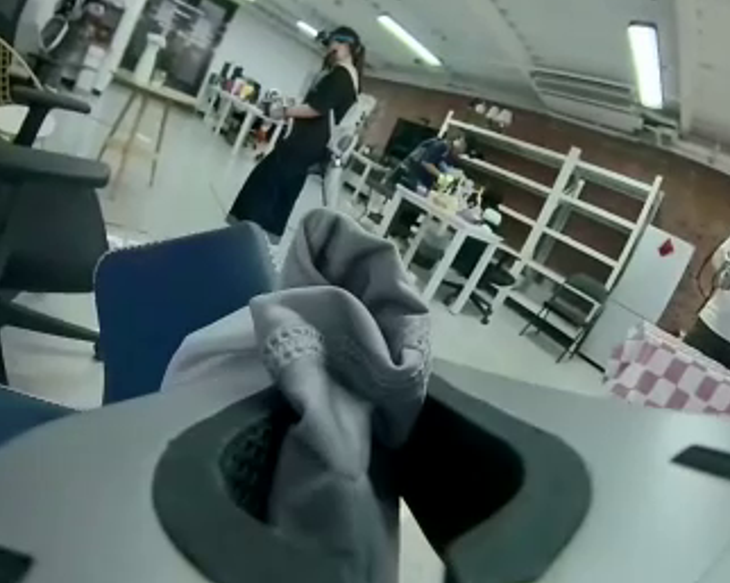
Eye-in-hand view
Camera distance of the point at (107, 130)? In m, please. Just the number.
=> 2.52
Camera distance of the point at (506, 296)? In m, please. Just the number.
=> 4.01
Camera distance of the point at (595, 314)? In m, please. Just the number.
=> 3.21
Camera distance of the point at (125, 339)? In m, please. Just the number.
=> 0.33
